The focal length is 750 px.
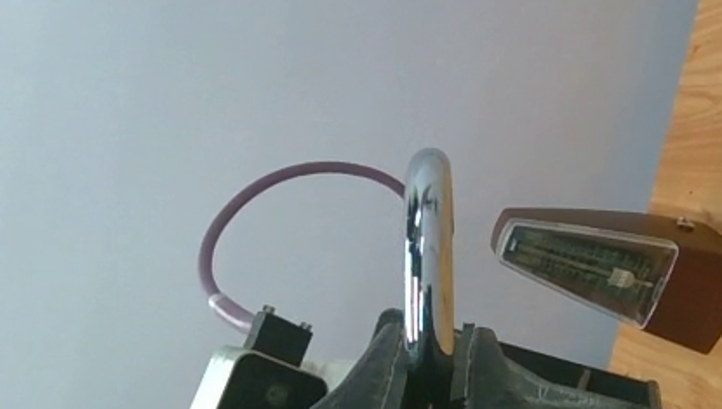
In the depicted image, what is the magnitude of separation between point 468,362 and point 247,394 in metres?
0.175

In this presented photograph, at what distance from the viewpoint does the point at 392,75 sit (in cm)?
77.8

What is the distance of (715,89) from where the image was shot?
0.690 meters

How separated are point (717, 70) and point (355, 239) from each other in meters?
0.396

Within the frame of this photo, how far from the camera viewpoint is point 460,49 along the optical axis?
2.580 ft

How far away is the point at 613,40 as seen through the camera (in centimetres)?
80.6

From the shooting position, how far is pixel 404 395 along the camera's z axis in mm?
104

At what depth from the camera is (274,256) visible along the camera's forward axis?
0.768 metres

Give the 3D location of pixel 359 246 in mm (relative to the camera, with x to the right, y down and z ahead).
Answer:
(1, 44, 778)

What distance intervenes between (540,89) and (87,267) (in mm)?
491

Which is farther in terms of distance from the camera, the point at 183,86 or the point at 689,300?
the point at 183,86

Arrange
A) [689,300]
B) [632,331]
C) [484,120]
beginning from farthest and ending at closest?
1. [484,120]
2. [632,331]
3. [689,300]

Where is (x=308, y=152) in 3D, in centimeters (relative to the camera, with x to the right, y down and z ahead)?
(-4.9, -5.1, 77.0)

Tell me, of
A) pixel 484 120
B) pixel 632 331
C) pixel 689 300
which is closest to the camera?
pixel 689 300

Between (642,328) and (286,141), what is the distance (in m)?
0.389

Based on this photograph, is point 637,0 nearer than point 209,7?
No

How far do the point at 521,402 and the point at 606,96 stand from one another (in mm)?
768

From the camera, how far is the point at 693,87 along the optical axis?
72.9cm

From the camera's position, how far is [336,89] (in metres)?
0.772

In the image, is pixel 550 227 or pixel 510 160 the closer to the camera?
pixel 550 227

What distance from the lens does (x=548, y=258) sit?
0.589 metres

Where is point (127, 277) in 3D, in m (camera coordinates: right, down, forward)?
(-0.222, 0.072, 0.753)

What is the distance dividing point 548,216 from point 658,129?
300 millimetres
